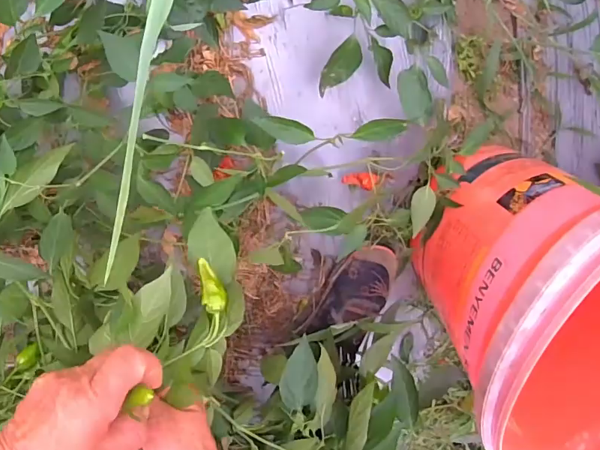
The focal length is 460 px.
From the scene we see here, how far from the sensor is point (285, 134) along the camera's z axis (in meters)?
0.377

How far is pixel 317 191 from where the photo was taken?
23.69 inches

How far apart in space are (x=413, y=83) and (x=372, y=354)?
31.4 centimetres

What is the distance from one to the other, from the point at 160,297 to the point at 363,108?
0.365 metres

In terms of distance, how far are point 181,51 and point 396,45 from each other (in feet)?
0.864

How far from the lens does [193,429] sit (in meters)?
0.291

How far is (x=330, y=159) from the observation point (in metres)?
0.573

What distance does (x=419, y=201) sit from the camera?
0.489 metres

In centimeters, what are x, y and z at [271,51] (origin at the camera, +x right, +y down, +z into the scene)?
(-2.1, -20.2, 52.0)

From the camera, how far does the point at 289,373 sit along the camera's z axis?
415mm

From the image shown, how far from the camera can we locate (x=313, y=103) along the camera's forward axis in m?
0.547

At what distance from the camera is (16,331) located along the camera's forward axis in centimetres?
34.6

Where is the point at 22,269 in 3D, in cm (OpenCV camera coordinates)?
(-19.6, 3.1, 28.5)

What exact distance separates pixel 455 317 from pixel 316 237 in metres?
0.217

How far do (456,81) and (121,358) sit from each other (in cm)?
56.8

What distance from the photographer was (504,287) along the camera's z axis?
16.31 inches

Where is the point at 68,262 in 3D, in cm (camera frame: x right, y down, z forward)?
(-20.5, 3.2, 37.2)
